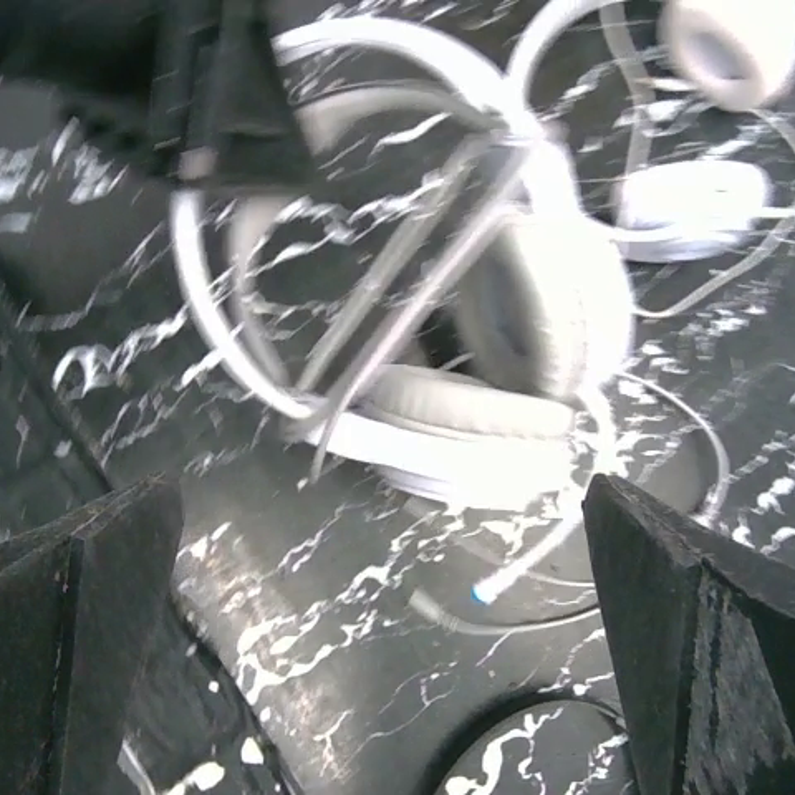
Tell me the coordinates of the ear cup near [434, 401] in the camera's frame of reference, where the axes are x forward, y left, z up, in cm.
(32.1, -0.7, 0.1)
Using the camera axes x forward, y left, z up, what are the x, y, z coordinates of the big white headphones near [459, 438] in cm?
(32.0, -1.8, -1.5)
